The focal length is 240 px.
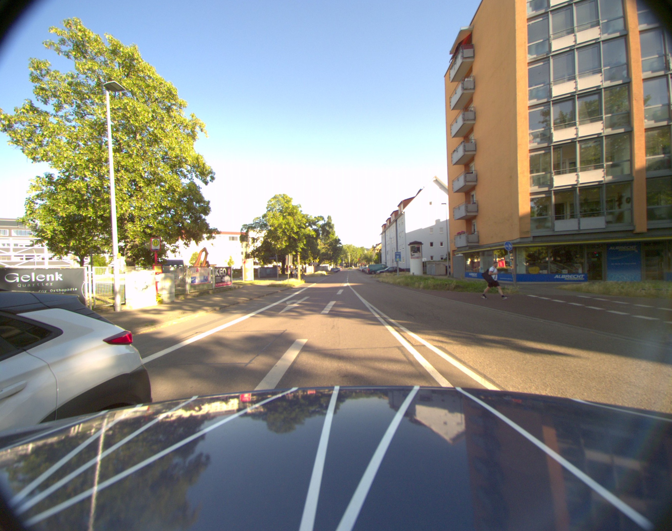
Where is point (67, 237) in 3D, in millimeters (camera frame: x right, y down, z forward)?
(-13744, -1535, 12019)

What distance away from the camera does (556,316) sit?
7634 mm

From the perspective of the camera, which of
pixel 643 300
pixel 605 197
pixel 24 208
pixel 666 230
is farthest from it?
pixel 605 197

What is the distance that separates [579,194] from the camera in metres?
15.2

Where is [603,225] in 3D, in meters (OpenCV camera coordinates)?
(15.41, -2.43, 13.67)

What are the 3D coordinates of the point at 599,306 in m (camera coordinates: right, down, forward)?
(9.90, 1.45, 8.90)

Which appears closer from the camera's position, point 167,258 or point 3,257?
point 167,258

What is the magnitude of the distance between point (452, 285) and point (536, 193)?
8136 mm

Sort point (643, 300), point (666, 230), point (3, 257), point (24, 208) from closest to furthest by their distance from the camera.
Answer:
point (643, 300) < point (24, 208) < point (666, 230) < point (3, 257)

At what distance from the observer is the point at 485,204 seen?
65.5 ft

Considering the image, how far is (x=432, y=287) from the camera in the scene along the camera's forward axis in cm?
1510

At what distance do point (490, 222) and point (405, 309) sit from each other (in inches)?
594

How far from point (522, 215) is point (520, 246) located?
6.59 ft

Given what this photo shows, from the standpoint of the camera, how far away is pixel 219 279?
1669cm

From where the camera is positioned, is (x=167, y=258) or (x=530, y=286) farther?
(x=530, y=286)

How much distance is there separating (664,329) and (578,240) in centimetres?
1051

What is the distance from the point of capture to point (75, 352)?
61.0 inches

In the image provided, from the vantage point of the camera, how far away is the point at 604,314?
7695mm

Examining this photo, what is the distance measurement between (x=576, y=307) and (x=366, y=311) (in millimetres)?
7967

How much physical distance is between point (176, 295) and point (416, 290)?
14.4 metres

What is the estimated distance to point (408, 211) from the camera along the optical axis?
1856 inches

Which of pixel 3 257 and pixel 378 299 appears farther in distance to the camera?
pixel 3 257

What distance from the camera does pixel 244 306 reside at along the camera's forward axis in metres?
11.3
